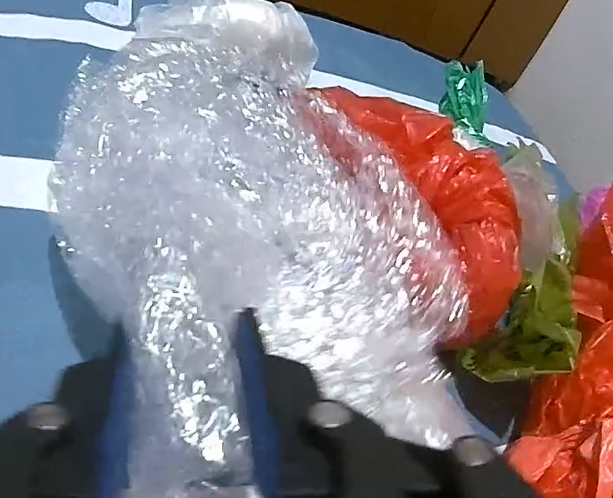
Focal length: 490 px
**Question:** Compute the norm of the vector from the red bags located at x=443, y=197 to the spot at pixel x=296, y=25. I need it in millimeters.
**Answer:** 141 mm

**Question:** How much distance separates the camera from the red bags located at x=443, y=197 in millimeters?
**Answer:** 186 mm

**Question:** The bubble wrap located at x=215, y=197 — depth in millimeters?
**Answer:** 131 mm

